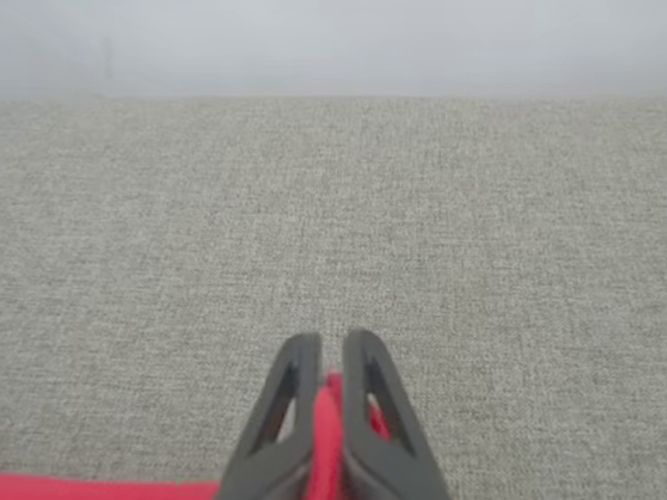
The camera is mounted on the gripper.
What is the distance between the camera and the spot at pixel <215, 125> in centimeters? 27.5 centimeters.
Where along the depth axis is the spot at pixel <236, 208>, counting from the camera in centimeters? 23.0 centimeters.
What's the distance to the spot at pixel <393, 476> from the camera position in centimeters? 7.4 centimeters.
